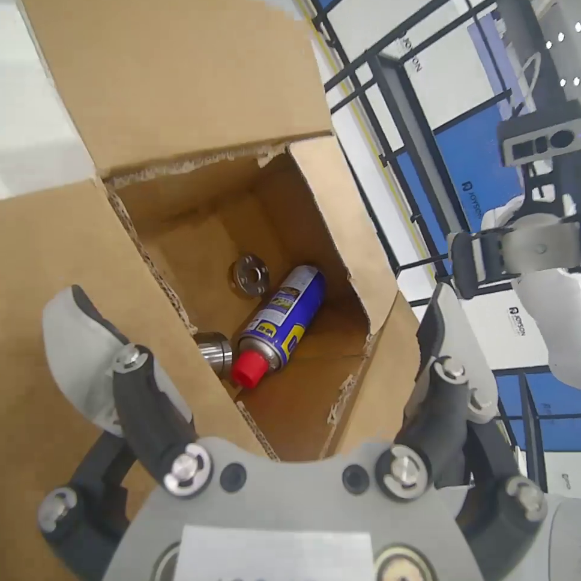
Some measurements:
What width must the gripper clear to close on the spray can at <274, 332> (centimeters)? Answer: 6.0 cm.
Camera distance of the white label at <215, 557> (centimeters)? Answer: 4.6 cm.
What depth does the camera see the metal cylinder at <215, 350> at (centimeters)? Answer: 28.1 cm.
